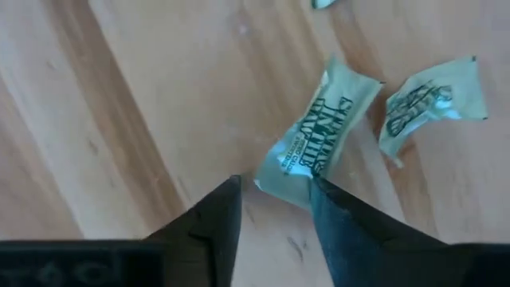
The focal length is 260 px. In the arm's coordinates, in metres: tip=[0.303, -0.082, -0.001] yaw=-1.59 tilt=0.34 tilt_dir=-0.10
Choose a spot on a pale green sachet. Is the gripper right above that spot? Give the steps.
Pale green sachet: at (301, 156)
Spot straight below the gripper: (280, 191)
Gap right in the picture ≈ 0.009 m
Gap up in the picture ≈ 0.014 m
Picture right, in the arm's axes = (cos(yaw), sin(yaw)) = (cos(-1.59), sin(-1.59)) = (-0.019, -1.000)
Picture up, in the arm's axes = (-sin(yaw), cos(yaw)) = (1.000, -0.019)
Move = gap right × picture right + gap up × picture up = 0.009 × (-0.019, -1.000) + 0.014 × (1.000, -0.019) = (0.014, -0.009) m
New position = tip + move = (0.303, -0.082) + (0.014, -0.009) = (0.317, -0.091) m
Length of the move = √(0.014² + (-0.009)²) = 0.017 m
Lined up (within 0.02 m)? 0.017 < 0.02, so yes
